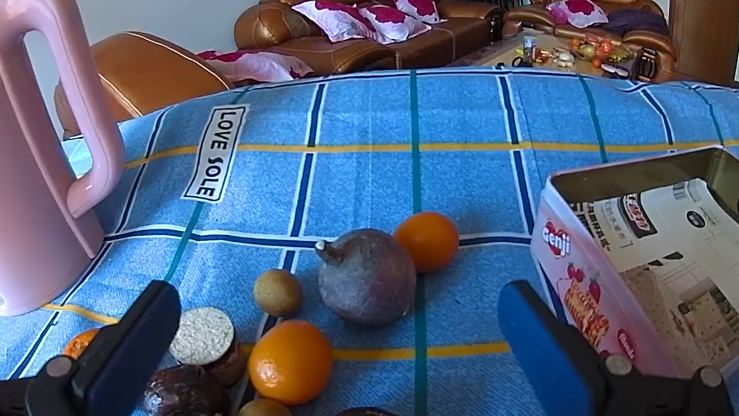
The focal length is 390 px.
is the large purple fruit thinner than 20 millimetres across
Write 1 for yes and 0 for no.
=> 0
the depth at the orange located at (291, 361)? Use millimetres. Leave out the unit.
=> 141
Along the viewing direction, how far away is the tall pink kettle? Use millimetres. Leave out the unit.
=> 182
